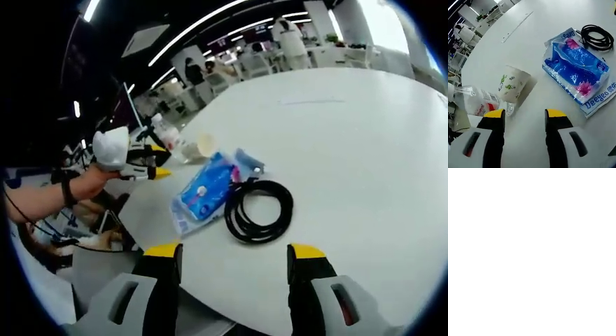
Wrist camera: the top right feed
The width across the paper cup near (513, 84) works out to 54 millimeters.
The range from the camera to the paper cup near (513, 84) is 177 millimeters.
